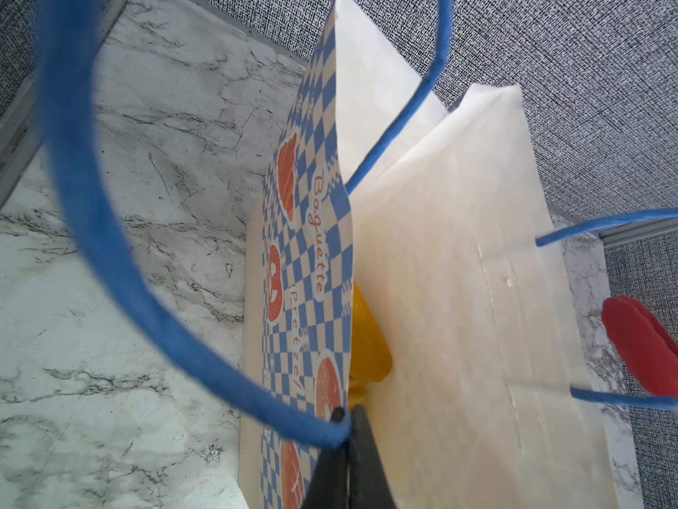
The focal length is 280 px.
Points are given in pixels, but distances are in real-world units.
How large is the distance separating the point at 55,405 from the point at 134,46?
376mm

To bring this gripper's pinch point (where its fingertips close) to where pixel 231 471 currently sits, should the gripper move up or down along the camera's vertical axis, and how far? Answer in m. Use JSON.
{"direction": "down", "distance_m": 0.156}

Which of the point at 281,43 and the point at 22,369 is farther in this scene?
the point at 281,43

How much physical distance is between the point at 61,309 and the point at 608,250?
1.119m

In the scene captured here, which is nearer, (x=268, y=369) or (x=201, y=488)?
(x=268, y=369)

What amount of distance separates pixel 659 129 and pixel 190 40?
78.4cm

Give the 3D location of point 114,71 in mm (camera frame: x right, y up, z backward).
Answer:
(-262, 199, -336)

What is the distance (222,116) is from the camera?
0.381 meters

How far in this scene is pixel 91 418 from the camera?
25.4 centimetres

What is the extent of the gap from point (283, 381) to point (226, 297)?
0.658ft

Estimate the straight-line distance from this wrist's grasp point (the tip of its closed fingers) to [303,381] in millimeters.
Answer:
35

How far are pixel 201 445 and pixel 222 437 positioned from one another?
0.020 meters

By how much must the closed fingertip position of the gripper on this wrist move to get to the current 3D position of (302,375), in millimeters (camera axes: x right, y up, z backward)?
(-17, 2, -33)

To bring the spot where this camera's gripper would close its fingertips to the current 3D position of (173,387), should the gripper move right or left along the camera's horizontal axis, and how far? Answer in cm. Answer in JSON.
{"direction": "left", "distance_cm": 16.8}

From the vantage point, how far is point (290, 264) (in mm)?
147

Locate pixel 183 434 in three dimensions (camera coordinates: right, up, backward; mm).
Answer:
(-155, -167, -280)

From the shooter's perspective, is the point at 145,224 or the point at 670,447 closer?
the point at 145,224

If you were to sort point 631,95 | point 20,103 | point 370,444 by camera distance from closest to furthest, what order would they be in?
point 370,444, point 20,103, point 631,95

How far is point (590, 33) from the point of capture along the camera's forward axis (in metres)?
0.406

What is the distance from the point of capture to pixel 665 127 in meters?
0.497

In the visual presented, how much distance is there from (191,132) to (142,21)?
0.491 feet

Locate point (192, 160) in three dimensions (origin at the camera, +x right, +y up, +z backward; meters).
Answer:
(-0.178, 0.107, -0.349)

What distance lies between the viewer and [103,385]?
263mm

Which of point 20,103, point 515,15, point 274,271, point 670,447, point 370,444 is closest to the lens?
point 370,444

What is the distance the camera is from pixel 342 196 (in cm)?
9.8

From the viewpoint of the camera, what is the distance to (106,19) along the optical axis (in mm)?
348

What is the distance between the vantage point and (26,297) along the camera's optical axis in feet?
0.841
